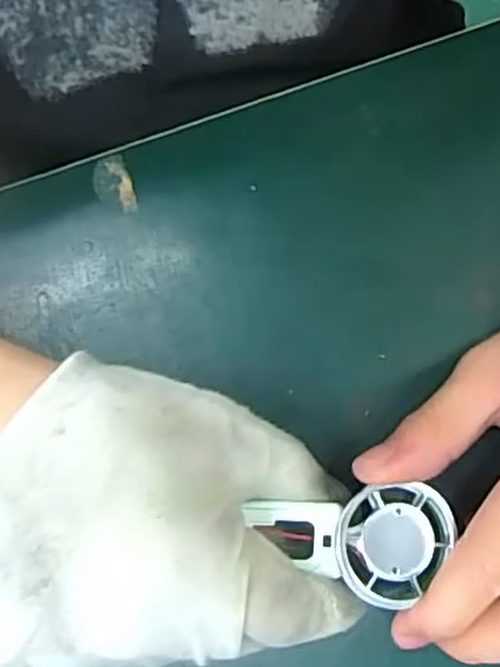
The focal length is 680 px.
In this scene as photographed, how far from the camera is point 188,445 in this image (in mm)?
215

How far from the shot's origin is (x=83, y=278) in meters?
0.31

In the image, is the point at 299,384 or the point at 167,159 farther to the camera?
the point at 167,159

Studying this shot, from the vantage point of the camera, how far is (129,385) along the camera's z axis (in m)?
0.23

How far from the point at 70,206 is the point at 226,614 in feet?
0.65

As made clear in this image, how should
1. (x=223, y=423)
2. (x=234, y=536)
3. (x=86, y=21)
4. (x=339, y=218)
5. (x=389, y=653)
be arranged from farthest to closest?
1. (x=86, y=21)
2. (x=339, y=218)
3. (x=389, y=653)
4. (x=223, y=423)
5. (x=234, y=536)

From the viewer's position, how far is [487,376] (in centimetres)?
22.5

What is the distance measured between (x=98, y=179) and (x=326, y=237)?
0.354 ft

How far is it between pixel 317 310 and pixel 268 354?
2.8 cm

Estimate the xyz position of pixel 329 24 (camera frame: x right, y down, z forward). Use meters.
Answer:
(0.043, -0.167, 0.352)

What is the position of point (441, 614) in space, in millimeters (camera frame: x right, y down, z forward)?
(58, 84, 207)

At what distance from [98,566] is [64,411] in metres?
0.04

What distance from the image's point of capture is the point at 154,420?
217 millimetres

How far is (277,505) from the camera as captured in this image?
0.757ft

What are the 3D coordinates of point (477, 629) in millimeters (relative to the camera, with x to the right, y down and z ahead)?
(70, 89, 207)

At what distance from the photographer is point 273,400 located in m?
0.28

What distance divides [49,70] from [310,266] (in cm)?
18.2

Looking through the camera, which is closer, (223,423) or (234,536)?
(234,536)

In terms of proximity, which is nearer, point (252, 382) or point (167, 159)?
point (252, 382)

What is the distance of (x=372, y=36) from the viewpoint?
0.38 meters

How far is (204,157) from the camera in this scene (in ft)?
1.05

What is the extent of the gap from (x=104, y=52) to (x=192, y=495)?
10.23 inches

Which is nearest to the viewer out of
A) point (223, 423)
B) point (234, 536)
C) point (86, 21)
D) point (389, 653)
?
point (234, 536)
